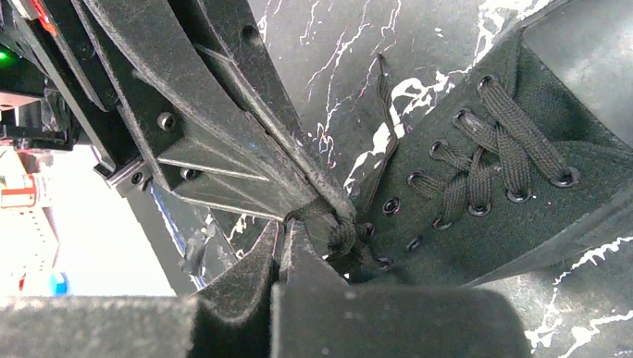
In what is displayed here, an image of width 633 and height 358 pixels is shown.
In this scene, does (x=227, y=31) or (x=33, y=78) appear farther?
(x=33, y=78)

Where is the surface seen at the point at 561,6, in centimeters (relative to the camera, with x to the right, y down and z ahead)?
(9.0, -6.3, 14.8)

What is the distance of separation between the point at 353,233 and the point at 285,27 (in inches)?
7.94

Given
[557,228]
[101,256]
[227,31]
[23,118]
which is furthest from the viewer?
[101,256]

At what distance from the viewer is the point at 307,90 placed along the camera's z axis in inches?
11.42

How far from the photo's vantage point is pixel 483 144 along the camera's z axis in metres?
0.16

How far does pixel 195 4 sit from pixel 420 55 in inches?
5.59

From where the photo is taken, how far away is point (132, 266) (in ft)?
1.69

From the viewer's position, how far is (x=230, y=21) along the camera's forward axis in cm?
13.6

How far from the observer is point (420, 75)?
231 millimetres

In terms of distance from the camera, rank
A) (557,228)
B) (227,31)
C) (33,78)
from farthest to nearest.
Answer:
(33,78)
(557,228)
(227,31)

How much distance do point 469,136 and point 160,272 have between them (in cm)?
40.5

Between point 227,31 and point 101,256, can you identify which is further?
point 101,256

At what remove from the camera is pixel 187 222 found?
416 millimetres

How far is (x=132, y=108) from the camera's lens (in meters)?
0.14

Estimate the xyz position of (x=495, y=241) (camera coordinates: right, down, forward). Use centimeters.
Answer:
(7.6, 2.7, 17.1)

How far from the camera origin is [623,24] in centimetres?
13.1

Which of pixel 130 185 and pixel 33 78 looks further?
pixel 33 78

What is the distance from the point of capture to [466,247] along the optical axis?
177 millimetres

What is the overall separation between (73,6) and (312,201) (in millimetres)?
96

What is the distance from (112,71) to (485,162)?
0.461ft

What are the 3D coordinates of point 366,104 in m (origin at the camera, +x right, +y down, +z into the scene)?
(0.032, -0.047, 0.256)

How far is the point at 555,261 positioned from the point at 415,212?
6.4 cm
